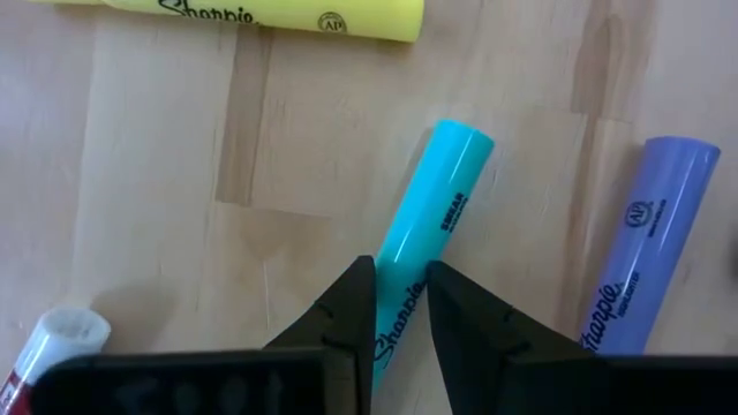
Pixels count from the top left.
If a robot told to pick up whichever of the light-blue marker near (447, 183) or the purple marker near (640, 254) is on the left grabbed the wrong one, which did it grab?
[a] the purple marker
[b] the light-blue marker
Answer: a
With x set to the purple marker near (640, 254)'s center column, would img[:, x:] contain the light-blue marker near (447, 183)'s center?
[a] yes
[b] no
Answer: b
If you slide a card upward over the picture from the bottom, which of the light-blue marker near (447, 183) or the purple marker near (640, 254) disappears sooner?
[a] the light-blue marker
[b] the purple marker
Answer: b
